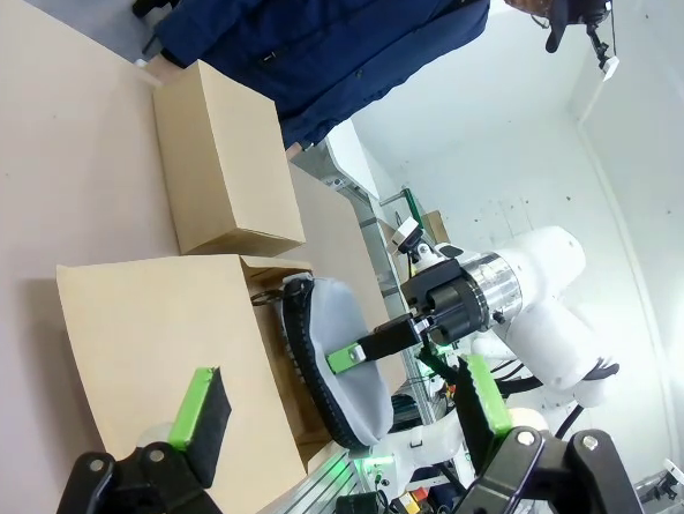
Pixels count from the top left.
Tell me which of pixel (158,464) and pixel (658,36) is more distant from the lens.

Pixel (658,36)

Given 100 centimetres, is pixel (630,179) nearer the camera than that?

No

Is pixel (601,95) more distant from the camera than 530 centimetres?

No

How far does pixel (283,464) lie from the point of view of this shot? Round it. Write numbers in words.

Thirty-seven centimetres

